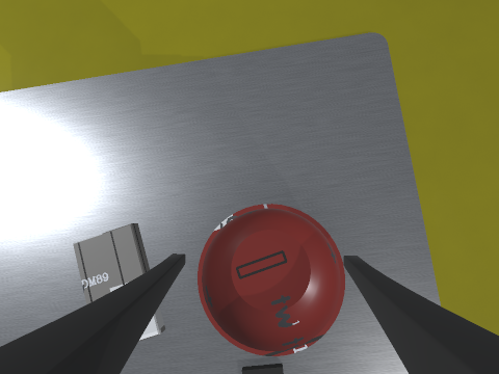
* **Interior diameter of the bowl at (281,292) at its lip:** 79 mm
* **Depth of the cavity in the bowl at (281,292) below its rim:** 24 mm
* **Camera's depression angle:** 81°
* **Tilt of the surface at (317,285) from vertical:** 49°
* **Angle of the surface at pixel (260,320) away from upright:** 49°
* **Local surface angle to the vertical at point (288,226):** 50°
